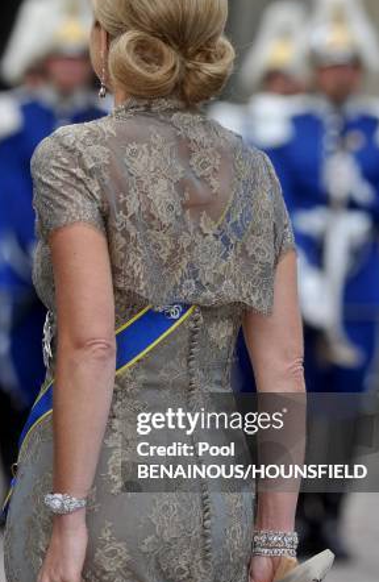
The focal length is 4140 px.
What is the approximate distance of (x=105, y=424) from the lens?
6855 millimetres

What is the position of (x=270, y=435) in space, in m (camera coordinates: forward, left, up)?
(7.38, -0.14, -0.26)

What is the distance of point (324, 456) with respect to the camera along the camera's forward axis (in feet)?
27.2

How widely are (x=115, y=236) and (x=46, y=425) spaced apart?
0.37m

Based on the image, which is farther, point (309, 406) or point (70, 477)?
point (309, 406)

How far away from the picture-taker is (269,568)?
7.31 metres

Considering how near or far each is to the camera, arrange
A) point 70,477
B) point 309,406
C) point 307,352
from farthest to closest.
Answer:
point 307,352
point 309,406
point 70,477

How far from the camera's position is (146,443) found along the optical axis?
6886mm

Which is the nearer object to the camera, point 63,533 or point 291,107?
point 63,533

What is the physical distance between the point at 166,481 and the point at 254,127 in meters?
9.74

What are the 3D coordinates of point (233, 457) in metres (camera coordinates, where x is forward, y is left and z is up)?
(7.13, -0.08, -0.29)

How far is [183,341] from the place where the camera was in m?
7.01

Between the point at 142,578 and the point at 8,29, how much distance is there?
20943 millimetres

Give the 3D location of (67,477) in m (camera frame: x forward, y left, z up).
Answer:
(6.75, 0.20, -0.30)

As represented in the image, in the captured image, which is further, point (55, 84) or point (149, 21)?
point (55, 84)

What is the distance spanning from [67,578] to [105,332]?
1.33 feet

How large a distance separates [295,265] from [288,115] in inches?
358

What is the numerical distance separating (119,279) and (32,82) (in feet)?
34.8

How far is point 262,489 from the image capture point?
735 centimetres

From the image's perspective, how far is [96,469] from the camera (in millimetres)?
6862

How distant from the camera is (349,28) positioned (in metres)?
17.1

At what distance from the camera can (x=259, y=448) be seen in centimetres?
736

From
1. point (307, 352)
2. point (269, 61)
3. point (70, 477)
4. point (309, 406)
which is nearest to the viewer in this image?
point (70, 477)
